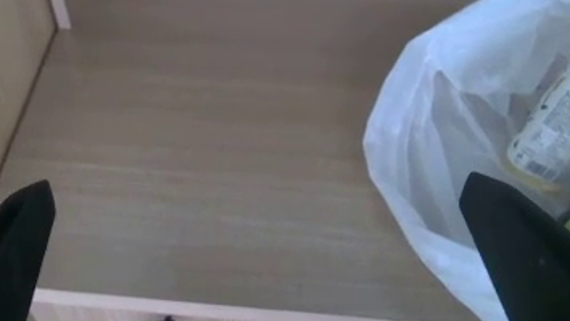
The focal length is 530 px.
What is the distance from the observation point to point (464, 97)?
0.58 meters

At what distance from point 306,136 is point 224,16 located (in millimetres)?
200

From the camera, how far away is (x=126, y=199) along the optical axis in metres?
0.46

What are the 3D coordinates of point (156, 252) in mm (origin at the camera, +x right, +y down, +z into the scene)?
(-109, 77, 432)

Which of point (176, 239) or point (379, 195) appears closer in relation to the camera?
point (176, 239)

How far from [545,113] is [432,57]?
0.366 ft

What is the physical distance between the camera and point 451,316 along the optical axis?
436mm

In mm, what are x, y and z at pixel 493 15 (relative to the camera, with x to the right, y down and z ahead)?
(179, -126, 519)

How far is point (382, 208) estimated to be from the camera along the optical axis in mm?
495

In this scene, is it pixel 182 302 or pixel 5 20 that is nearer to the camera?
pixel 182 302

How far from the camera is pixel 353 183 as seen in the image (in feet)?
1.67

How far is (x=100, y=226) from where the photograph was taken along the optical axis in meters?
0.44

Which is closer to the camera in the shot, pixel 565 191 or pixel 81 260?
pixel 81 260

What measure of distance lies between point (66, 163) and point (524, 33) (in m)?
0.44

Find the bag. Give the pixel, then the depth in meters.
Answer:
(448, 160), 0.534 meters

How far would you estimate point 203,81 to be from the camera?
0.57 meters

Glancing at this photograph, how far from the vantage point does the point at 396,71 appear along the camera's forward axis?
0.51 meters

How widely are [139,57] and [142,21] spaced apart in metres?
0.06
